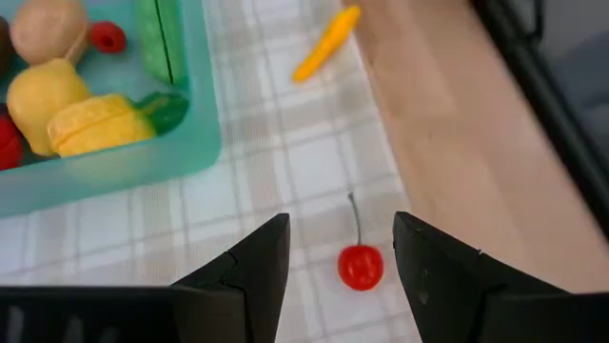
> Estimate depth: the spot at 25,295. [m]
0.035 m
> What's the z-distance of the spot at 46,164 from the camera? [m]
0.148 m
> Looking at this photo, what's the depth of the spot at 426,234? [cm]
8.4 cm
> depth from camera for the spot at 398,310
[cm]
17.0 cm
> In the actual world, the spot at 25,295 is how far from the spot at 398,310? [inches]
6.7 in
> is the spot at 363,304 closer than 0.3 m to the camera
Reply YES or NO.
YES
